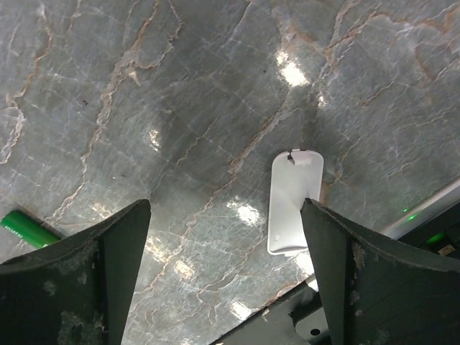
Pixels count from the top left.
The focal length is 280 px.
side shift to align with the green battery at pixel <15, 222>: left by 0.119 m
